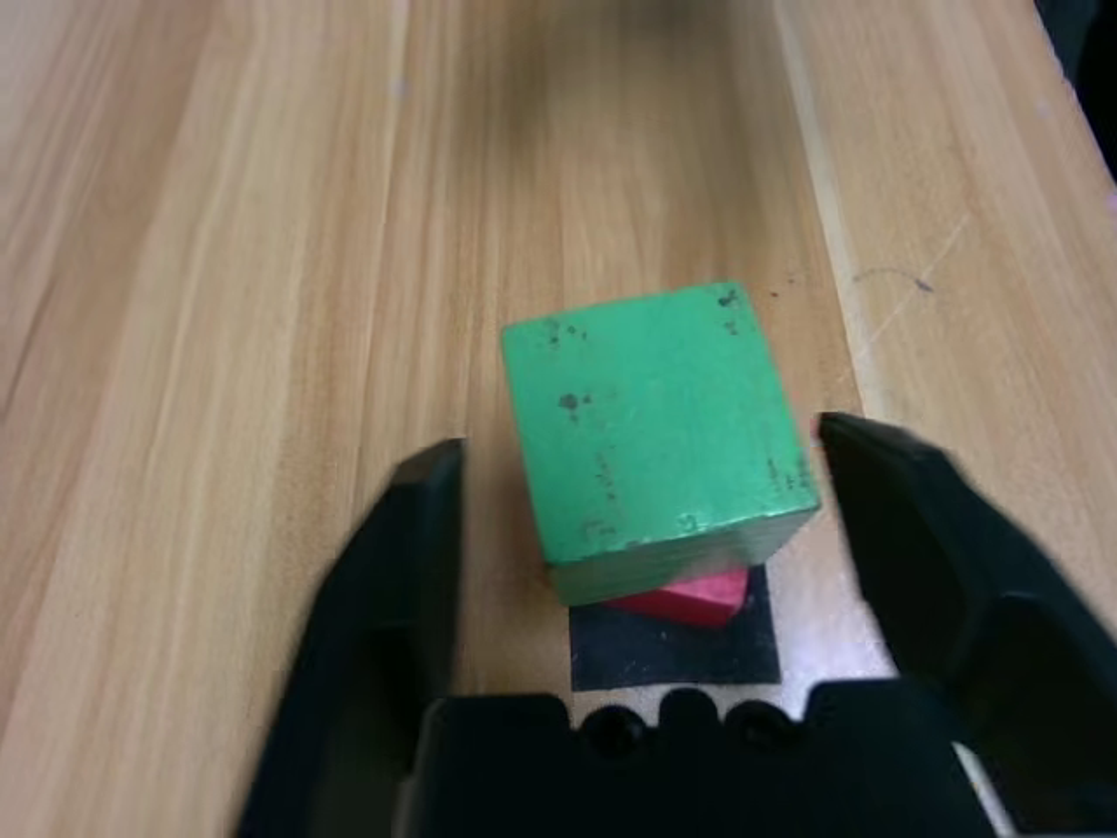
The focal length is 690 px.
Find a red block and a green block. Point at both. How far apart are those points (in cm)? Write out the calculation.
Red block: at (707, 601), depth ≈ 14.1 cm
Green block: at (669, 472), depth ≈ 10.9 cm
Gap in the image plane ≈ 3.1 cm
Depth gap = 14.1 - 10.9 = 3.2 cm
Total distance = sqrt(gap in the image plane^2 + depth gap^2) = sqrt(3.1^2 + 3.2^2) = 4.5 cm
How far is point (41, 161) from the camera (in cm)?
23.8
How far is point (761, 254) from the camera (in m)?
0.21
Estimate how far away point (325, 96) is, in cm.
24.8
